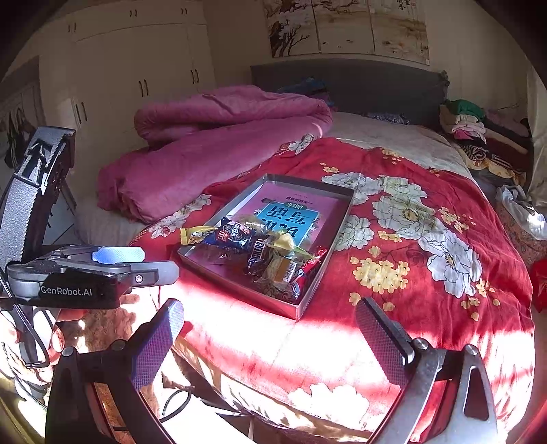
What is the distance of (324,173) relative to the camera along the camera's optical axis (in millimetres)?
547

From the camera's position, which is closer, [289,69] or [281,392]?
[281,392]

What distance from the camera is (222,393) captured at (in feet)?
0.860

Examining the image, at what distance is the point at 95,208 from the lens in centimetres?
64.6

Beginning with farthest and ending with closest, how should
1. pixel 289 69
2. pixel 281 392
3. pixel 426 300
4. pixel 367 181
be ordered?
pixel 289 69, pixel 367 181, pixel 426 300, pixel 281 392

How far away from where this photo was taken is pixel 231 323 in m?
0.260

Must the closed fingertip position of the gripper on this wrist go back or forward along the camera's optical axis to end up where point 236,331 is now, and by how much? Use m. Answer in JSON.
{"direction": "forward", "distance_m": 0.122}

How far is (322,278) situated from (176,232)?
0.317 m

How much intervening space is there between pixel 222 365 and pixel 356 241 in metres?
0.286

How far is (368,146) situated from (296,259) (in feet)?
2.551

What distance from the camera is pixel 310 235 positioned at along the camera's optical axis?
1.206 ft

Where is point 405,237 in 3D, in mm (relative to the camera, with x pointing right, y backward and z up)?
(237, -317, 3)

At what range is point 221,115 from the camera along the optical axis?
0.761 metres

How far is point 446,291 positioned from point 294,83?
236.6cm

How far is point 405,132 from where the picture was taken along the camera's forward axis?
41.29 inches

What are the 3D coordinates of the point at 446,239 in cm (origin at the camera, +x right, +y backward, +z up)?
(32.1, -28.5, -0.1)

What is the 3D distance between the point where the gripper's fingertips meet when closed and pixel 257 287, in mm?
163

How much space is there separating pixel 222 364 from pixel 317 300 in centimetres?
15.6

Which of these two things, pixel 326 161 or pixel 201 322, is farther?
pixel 326 161

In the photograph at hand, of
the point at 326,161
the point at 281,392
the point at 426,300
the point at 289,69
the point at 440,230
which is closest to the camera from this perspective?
the point at 281,392

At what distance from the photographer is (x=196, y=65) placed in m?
1.943

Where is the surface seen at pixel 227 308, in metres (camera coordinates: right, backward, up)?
(-0.061, -0.279, -0.097)

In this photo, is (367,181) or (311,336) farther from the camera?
(367,181)

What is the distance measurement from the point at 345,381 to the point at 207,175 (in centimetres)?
53.0

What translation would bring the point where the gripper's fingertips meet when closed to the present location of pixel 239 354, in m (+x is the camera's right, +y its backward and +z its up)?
(-0.042, -0.106, -0.109)

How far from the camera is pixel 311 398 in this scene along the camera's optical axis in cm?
18.0

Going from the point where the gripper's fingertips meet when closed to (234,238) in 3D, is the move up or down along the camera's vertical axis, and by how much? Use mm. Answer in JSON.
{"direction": "up", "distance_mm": 38}
